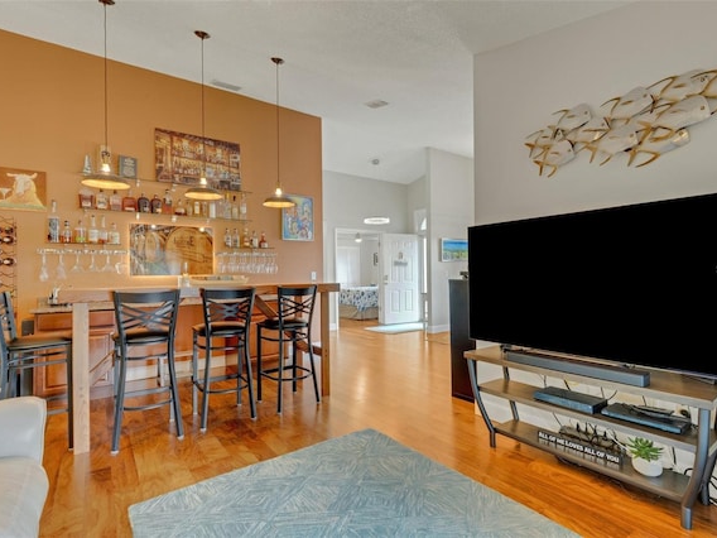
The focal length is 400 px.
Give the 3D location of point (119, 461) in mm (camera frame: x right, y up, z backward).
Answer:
(-1591, -1281, -2641)

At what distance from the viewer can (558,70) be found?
2.99 meters

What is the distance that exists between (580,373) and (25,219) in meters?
5.08

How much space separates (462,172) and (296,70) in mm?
4593

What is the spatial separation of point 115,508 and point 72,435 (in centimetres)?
99

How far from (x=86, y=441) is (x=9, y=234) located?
8.01 feet

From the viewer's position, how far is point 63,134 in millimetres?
4185

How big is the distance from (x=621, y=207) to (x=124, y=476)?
338 centimetres

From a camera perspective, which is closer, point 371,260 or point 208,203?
point 208,203

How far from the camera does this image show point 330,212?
8.62 metres

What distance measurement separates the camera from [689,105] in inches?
92.8

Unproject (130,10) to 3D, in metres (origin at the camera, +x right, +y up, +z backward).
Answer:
(-1.98, 2.24, -3.45)

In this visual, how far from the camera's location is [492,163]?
3386 mm

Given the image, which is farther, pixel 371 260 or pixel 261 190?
pixel 371 260

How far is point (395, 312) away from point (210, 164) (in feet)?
17.0

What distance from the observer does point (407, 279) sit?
9.13 m

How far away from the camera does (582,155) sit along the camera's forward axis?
286 centimetres

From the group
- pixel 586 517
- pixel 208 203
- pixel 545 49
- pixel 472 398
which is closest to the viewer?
pixel 586 517

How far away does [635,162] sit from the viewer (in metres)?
2.60

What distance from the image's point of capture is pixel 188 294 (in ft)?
10.3

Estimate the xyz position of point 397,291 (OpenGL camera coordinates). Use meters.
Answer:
(0.86, -0.49, -8.89)

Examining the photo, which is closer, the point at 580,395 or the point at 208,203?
the point at 580,395

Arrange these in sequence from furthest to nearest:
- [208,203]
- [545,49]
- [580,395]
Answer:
[208,203] → [545,49] → [580,395]
